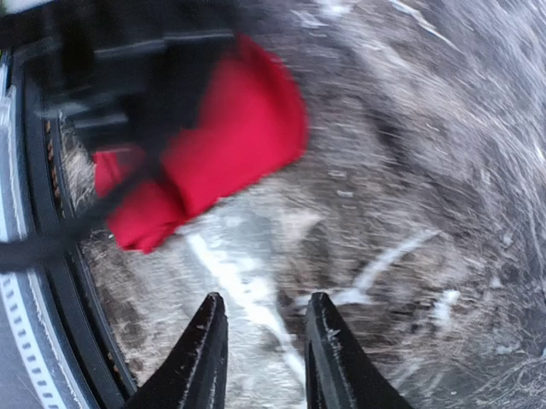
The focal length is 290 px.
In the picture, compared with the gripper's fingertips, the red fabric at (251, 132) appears higher.
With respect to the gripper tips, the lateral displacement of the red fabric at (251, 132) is 0.8 cm left.
